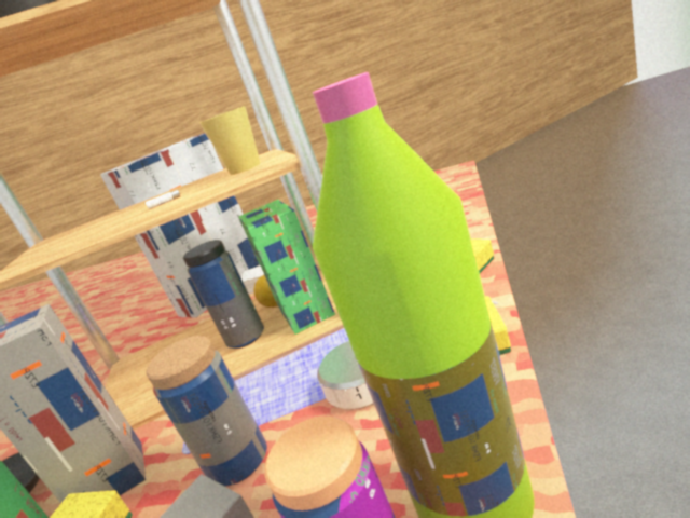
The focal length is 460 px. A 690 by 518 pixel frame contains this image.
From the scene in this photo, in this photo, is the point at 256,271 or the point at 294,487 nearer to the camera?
the point at 294,487

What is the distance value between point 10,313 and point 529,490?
148.9 centimetres

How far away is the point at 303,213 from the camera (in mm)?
786

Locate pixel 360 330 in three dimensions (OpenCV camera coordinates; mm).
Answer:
(9, 40, 255)

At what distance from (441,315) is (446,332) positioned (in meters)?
0.011

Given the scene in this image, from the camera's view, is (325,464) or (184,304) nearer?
(325,464)

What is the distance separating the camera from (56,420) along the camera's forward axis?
0.437m

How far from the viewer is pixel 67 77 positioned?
2.292m

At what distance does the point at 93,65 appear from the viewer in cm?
233.3

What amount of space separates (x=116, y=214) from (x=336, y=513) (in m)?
0.575

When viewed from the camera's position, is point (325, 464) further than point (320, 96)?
Yes

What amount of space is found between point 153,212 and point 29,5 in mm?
238

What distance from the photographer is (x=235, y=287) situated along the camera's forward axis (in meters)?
0.635

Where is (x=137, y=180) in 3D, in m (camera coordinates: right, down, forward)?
(-0.344, -0.129, 0.760)

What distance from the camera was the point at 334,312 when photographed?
2.159ft

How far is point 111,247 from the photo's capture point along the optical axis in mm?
2534

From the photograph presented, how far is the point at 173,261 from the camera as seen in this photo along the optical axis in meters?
0.806

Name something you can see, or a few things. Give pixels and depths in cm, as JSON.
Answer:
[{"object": "jar", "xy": [325, 473], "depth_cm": 25.3}, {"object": "bottle", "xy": [416, 314], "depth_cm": 23.7}, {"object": "cup", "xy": [233, 140], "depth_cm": 61.3}]
